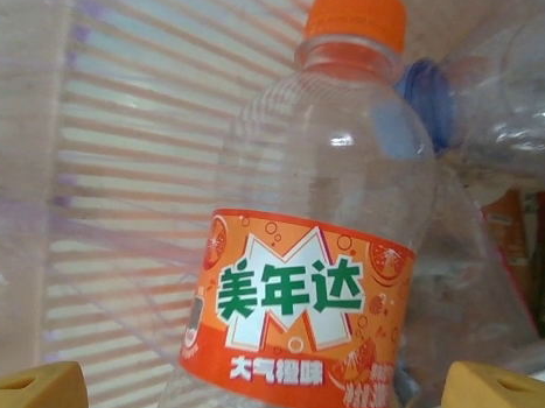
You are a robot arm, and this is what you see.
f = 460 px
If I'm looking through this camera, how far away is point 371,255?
10.4 cm
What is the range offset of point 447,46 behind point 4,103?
7.9 cm
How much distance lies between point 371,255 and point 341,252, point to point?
0.7 cm
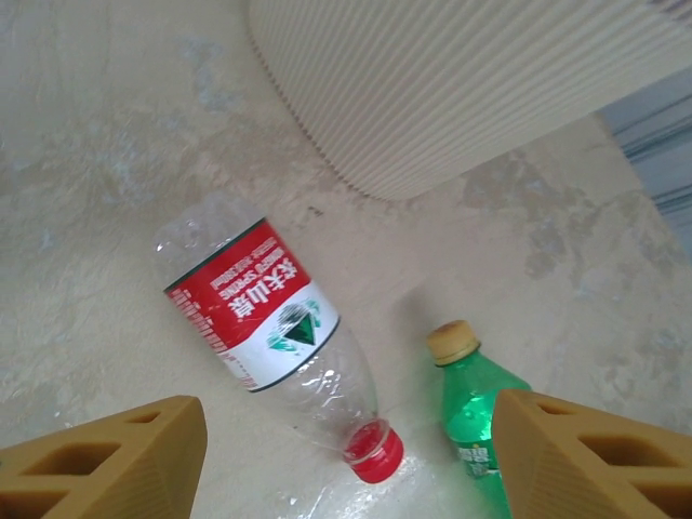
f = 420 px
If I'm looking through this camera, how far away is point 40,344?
20.8 cm
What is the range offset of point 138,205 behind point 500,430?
15.3 cm
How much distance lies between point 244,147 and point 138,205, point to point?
7.7 cm
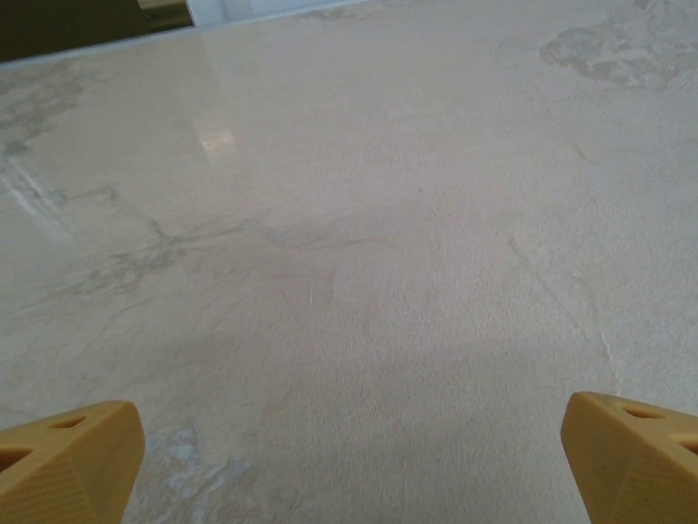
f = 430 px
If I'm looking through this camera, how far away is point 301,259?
19.7 cm
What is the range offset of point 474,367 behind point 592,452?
7.4 cm
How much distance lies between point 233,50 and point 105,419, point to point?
32.8 cm
